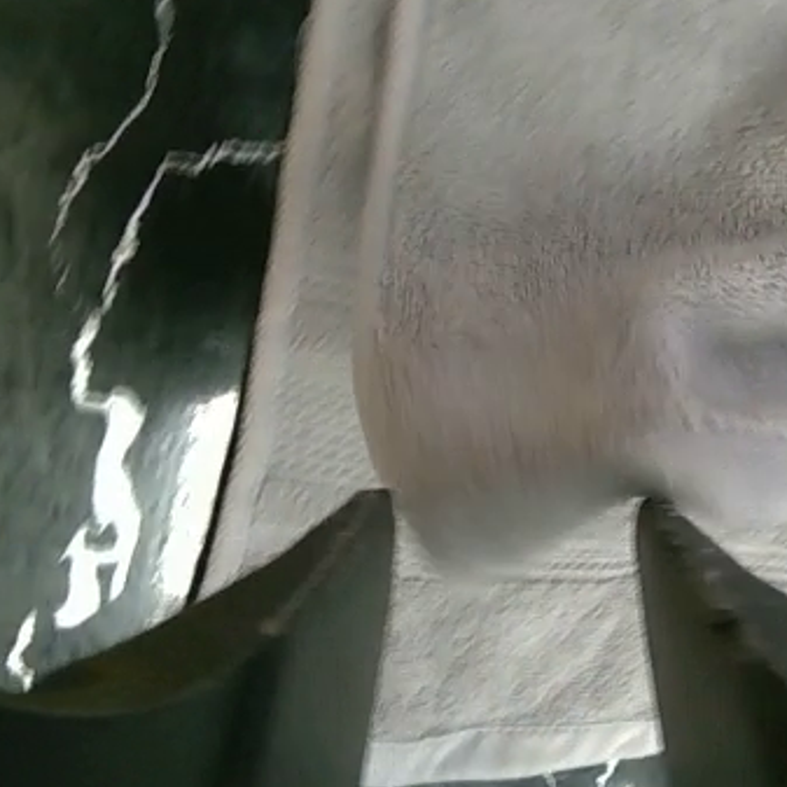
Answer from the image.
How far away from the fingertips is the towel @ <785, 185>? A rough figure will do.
0.12 m.
